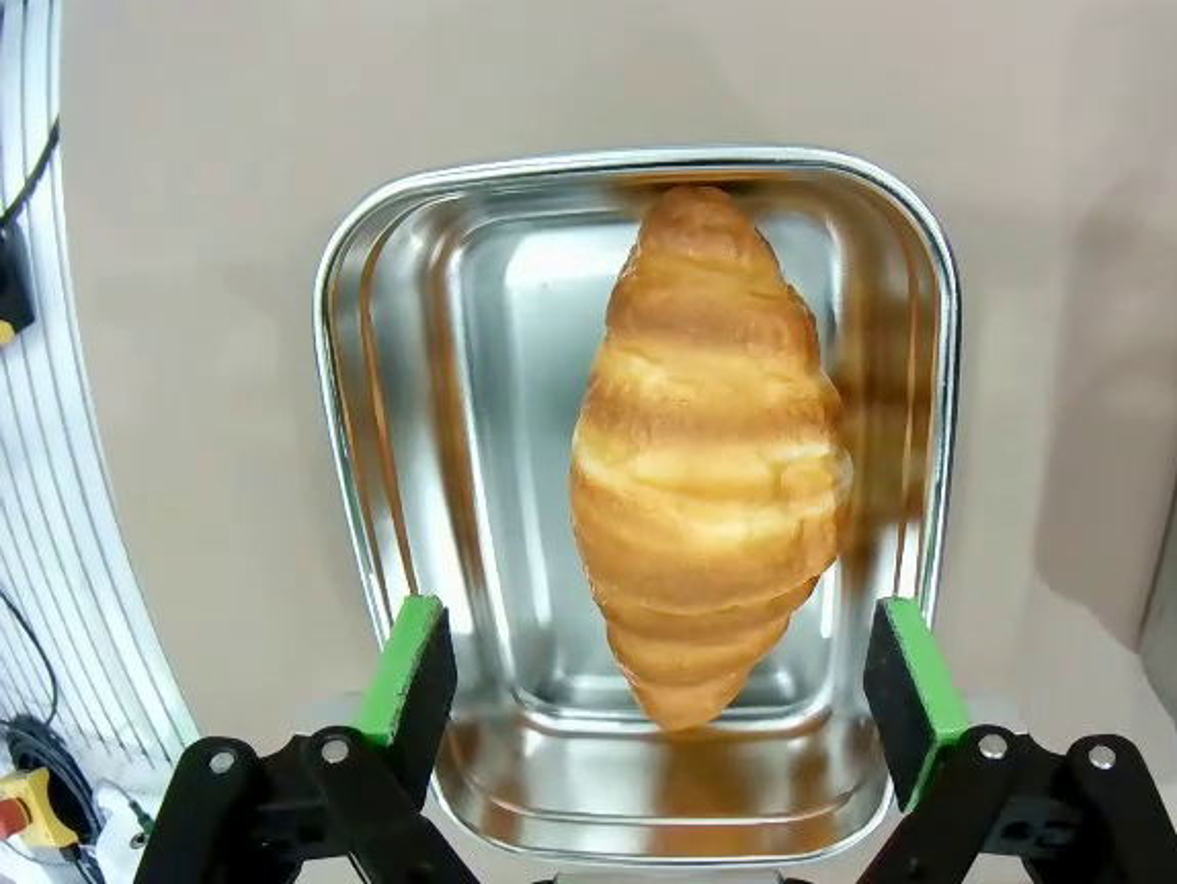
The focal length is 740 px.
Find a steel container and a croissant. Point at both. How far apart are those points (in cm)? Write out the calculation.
Steel container: at (380, 310), depth ~ 15.8 cm
Croissant: at (708, 456), depth ~ 15.6 cm
Gap in the image plane ~ 8.0 cm
Depth gap = 15.8 - 15.6 = 0.2 cm
Straight-line distance = sqrt(gap in the image plane**2 + depth gap**2) = sqrt(8.0**2 + 0.2**2) = 8.0 cm
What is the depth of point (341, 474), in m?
0.148
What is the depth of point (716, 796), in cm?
20.1
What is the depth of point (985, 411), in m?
0.193
